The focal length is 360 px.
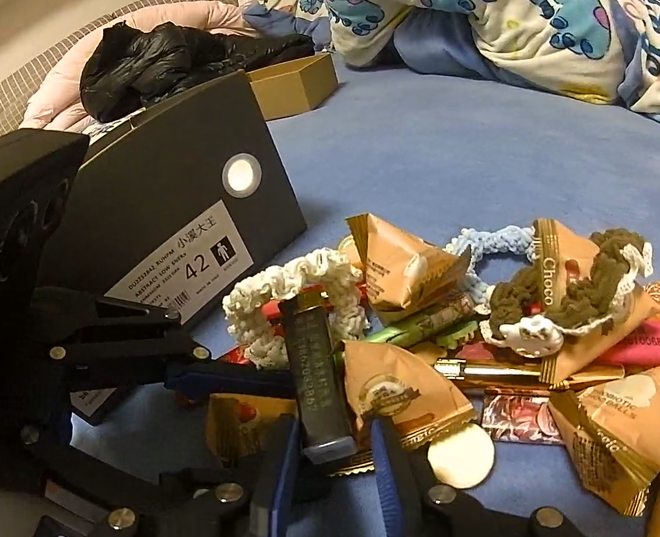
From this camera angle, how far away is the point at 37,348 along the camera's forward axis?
0.328 ft

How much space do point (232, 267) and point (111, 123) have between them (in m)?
0.925

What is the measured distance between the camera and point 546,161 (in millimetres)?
262

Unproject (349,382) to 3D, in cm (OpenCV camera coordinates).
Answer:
(0.7, 4.0, 12.2)

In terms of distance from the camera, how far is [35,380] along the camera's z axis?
8.8 cm

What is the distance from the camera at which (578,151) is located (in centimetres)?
26.8

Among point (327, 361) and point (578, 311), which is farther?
point (327, 361)

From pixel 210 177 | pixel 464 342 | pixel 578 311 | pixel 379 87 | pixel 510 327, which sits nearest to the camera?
pixel 578 311

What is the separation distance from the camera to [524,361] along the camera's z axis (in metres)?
0.119

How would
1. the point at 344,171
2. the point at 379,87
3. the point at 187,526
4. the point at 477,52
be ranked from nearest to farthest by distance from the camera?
1. the point at 187,526
2. the point at 344,171
3. the point at 477,52
4. the point at 379,87

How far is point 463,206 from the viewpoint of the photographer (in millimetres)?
236

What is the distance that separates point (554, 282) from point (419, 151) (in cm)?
24.6

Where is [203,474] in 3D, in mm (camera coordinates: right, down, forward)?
(-41, 63, 94)

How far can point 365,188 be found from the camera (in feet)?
0.952

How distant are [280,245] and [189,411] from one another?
12.5cm

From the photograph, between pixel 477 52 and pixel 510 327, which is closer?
pixel 510 327

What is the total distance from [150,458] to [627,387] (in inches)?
8.49

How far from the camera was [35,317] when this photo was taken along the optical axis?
0.110m

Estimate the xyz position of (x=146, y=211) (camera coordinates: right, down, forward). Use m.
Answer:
(-0.097, -0.033, 0.172)

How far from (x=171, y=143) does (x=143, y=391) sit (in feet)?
0.478

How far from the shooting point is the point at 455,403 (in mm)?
112

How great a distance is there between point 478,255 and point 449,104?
0.337 m
